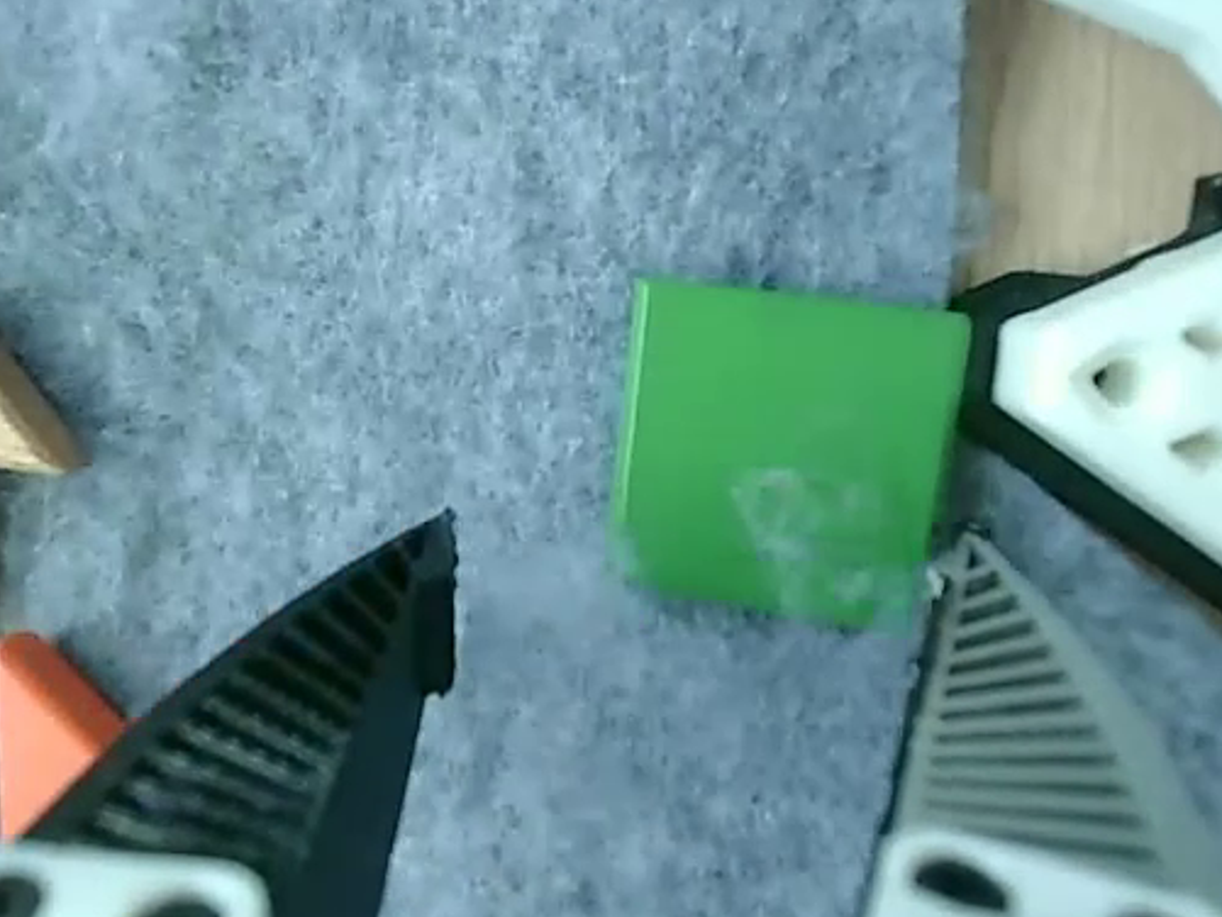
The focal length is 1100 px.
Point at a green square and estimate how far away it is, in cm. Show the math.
Position in the image: (791, 447)
Edges: (622, 435), (947, 475)
Size in the image = √((947 - 622)² + (475 - 435)²) = 327 px
Physical size ≈ 3.4 cm
Depth = focal length × physical size / size in the image = 1100 × 3.4 / 327 = 11.4 cm
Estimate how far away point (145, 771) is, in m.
0.09
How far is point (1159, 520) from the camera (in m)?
0.11
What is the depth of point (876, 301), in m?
0.11
